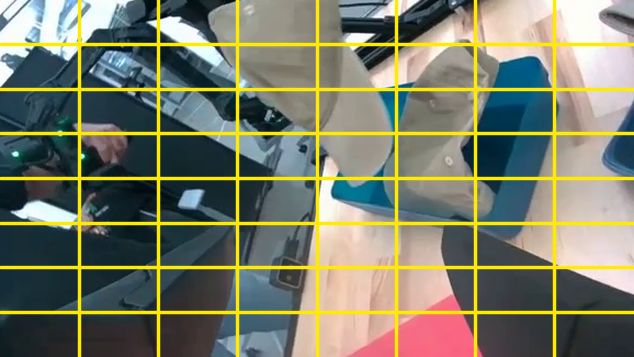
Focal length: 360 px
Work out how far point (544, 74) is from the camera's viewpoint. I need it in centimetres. About 36.2 centimetres.
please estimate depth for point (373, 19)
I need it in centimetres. About 66.5 centimetres.
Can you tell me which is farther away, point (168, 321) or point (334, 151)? Point (334, 151).
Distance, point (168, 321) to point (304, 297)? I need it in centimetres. About 54.7 centimetres.
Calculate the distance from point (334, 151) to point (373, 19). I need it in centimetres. About 43.1 centimetres.
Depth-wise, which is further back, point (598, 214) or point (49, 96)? Point (49, 96).
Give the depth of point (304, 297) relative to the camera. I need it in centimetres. About 58.2 centimetres.
